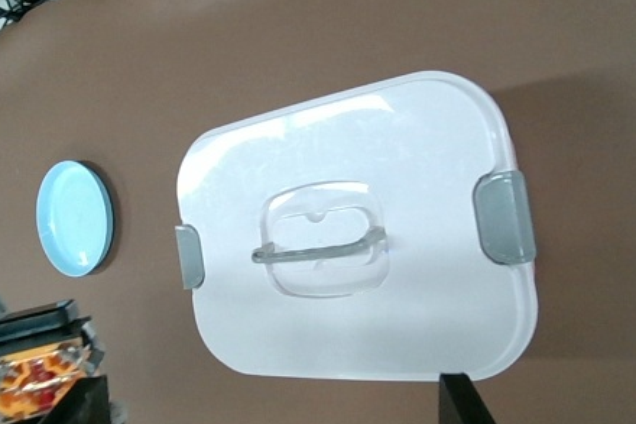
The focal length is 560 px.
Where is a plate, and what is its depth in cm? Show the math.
Position in the image: (74, 219)
Edge pixels: (75, 161), (75, 277)
Apparent span = 277 - 161 = 116 px
Physical span ≈ 18.6 cm
Distance from the camera = focal length · physical span / apparent span = 560 · 18.6 / 116 = 89.8 cm
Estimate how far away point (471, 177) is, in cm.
40.6
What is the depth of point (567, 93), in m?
0.509
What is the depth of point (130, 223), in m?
0.831
